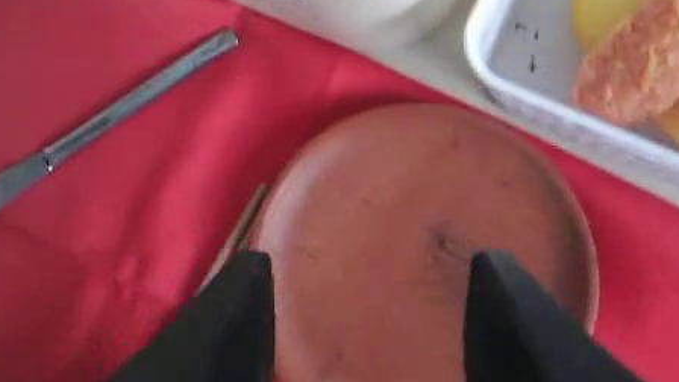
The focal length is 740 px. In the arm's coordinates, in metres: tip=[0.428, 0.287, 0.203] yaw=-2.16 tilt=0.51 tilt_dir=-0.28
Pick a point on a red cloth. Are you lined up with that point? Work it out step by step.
Red cloth: at (21, 25)
Going straight down, the gripper lands at: (442, 233)
Error right in the image ≈ -0.210 m
Error up in the image ≈ 0.098 m
Image right, in the arm's axes = (cos(yaw), sin(yaw)) = (cos(-2.16), sin(-2.16)) = (-0.556, -0.831)
Image up, in the arm's axes = (-sin(yaw), cos(yaw)) = (0.831, -0.556)
Move = error right × image right + error up × image up = -0.210 × (-0.556, -0.831) + 0.098 × (0.831, -0.556) = (0.198, 0.120) m
Target = tip + move = (0.428, 0.287) + (0.198, 0.120) = (0.626, 0.407) m
Distance to move = √(0.198² + 0.120²) = 0.232 m
Lined up (within 0.02 m)? 0.232 ≥ 0.02, so no
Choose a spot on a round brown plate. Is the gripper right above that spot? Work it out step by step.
Round brown plate: at (375, 222)
Going straight down, the gripper lands at: (442, 233)
Error right in the image ≈ -0.030 m
Error up in the image ≈ 0.004 m
Image right, in the arm's axes = (cos(yaw), sin(yaw)) = (cos(-2.16), sin(-2.16)) = (-0.556, -0.831)
Image up, in the arm's axes = (-sin(yaw), cos(yaw)) = (0.831, -0.556)
Move = error right × image right + error up × image up = -0.030 × (-0.556, -0.831) + 0.004 × (0.831, -0.556) = (0.020, 0.023) m
Target = tip + move = (0.428, 0.287) + (0.020, 0.023) = (0.448, 0.310) m
Distance to move = √(0.020² + 0.023²) = 0.030 m
Lined up (within 0.02 m)? 0.030 ≥ 0.02, so no
